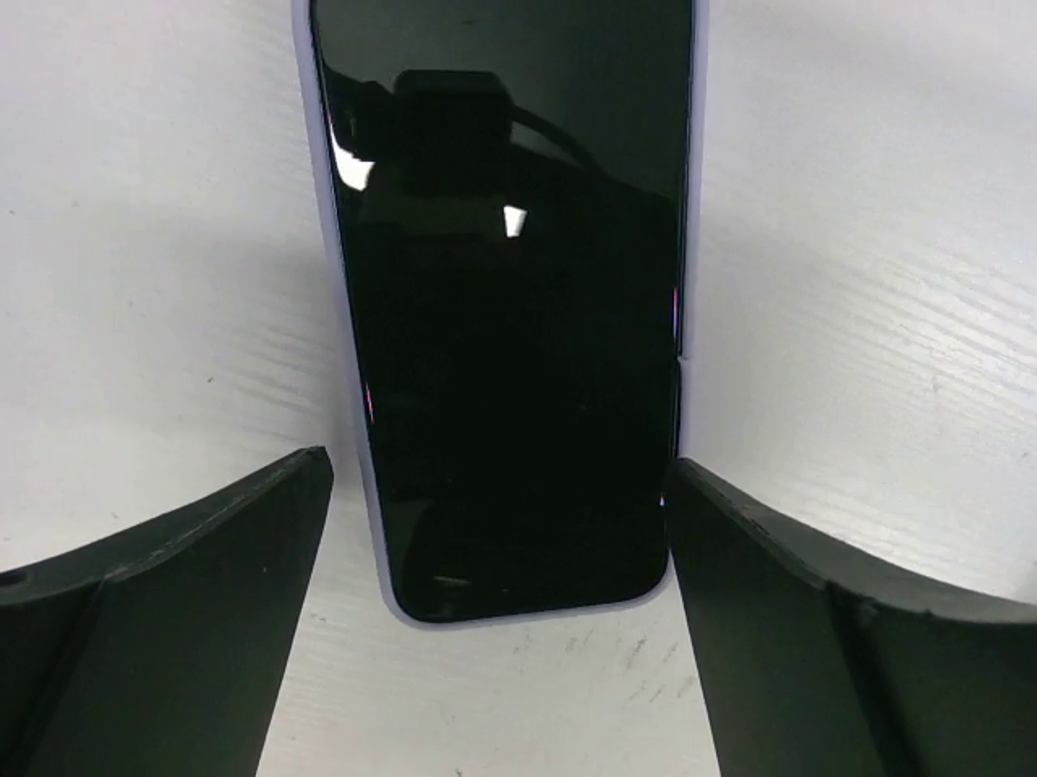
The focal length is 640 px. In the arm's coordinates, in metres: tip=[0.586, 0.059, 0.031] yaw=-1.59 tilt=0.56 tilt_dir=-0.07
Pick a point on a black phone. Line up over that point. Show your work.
Black phone: pixel (503, 144)
Going straight down, the gripper lands at: (494, 457)
Offset right in the image ≈ 0.002 m
Offset up in the image ≈ 0.071 m
Image right, in the arm's axes = (cos(yaw), sin(yaw)) = (cos(-1.59), sin(-1.59)) = (-0.019, -1.000)
Image up, in the arm's axes = (-sin(yaw), cos(yaw)) = (1.000, -0.019)
Move = offset right × image right + offset up × image up = 0.002 × (-0.019, -1.000) + 0.071 × (1.000, -0.019) = (0.071, -0.003) m
Goal = tip + move = (0.586, 0.059) + (0.071, -0.003) = (0.657, 0.056) m
Distance to move = √(0.071² + (-0.003)²) = 0.071 m
Lined up before the move (within 0.02 m)? 0.071 ≥ 0.02, so no
